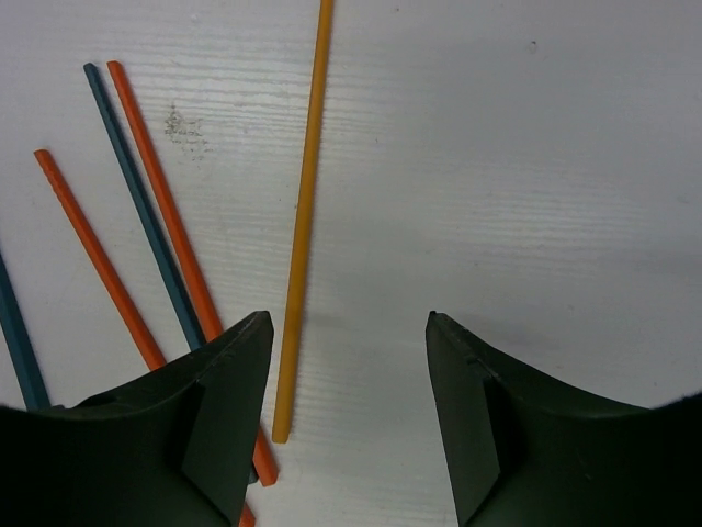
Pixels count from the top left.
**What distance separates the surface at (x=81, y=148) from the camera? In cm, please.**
17.6 cm

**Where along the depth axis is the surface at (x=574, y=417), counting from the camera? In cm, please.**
5.4 cm

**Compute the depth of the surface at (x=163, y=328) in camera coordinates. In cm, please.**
18.5 cm

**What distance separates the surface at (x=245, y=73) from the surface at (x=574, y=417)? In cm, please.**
16.4 cm

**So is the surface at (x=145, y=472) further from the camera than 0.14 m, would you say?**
no

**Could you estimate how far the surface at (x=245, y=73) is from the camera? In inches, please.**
6.7 in

